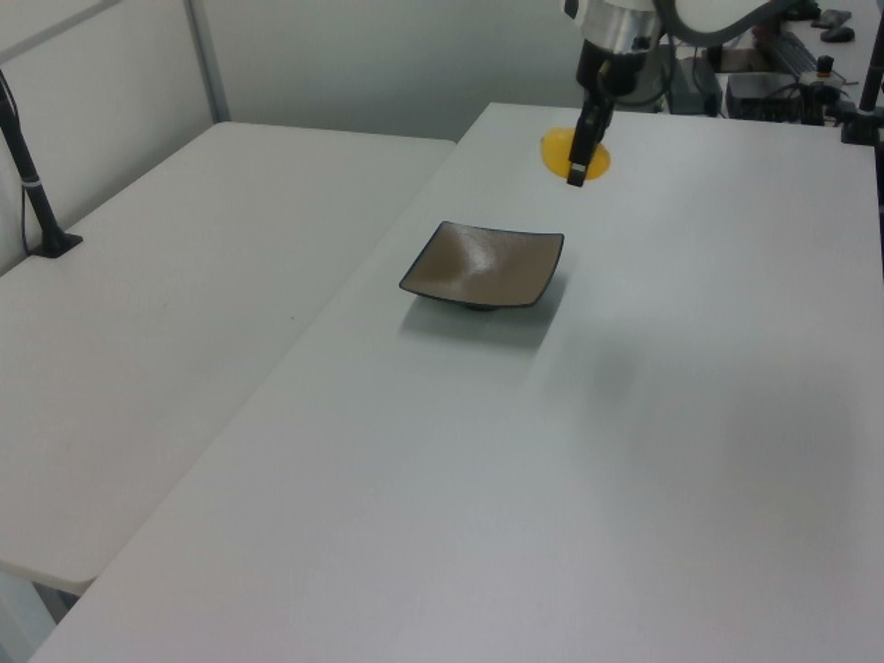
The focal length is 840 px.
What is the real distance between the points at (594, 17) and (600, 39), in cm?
2.5
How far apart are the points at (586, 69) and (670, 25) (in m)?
0.153
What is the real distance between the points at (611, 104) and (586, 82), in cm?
6.2
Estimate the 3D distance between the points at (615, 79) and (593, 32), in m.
0.060
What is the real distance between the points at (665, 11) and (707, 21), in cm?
4.7
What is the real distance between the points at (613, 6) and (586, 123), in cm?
13.1
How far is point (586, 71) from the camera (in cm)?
98.7
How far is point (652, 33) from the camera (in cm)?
94.6
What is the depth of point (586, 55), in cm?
98.3
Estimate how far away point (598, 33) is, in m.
0.947
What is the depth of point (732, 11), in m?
0.805
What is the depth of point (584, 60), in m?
0.986
